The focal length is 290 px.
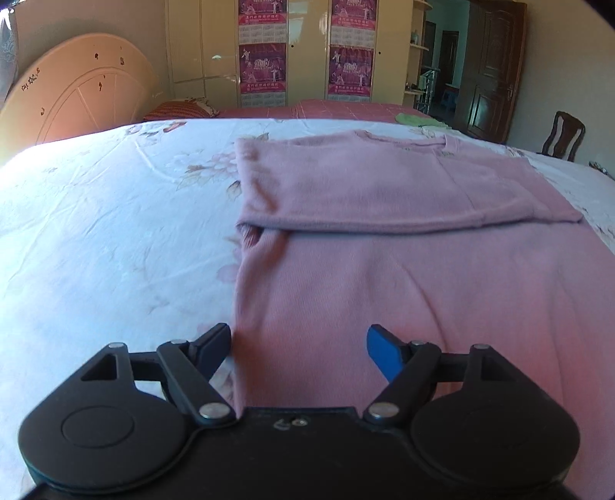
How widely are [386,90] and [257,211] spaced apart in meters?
2.52

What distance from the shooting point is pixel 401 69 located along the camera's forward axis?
1981mm

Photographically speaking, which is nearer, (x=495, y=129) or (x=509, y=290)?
(x=509, y=290)

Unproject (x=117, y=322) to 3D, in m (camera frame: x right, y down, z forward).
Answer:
(-0.113, 0.036, 0.149)

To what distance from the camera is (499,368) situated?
0.07 m

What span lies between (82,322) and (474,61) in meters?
3.71

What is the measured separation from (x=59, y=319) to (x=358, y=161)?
1.069ft

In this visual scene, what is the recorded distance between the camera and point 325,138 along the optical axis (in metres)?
0.37

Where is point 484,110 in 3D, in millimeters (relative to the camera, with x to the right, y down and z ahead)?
(2000, -1670, 2350)

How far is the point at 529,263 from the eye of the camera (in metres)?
0.19

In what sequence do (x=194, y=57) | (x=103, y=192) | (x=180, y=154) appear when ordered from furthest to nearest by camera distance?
(x=194, y=57) > (x=180, y=154) > (x=103, y=192)

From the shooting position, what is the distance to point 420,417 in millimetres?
56

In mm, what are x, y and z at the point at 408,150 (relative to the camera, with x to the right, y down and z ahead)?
(144, -151, 350)

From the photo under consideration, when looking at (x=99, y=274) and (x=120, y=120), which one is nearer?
(x=99, y=274)

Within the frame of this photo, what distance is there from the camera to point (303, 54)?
1.85m

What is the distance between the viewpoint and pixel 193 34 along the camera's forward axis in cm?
157.5

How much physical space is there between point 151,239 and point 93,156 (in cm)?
27.0

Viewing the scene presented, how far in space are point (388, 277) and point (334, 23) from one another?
7.951 ft

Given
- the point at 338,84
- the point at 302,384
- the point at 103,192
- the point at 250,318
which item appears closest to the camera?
the point at 302,384

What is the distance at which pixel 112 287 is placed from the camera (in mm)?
169

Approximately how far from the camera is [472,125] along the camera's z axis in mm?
2608

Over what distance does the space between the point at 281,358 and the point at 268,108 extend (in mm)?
1933

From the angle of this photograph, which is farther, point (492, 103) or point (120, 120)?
point (492, 103)
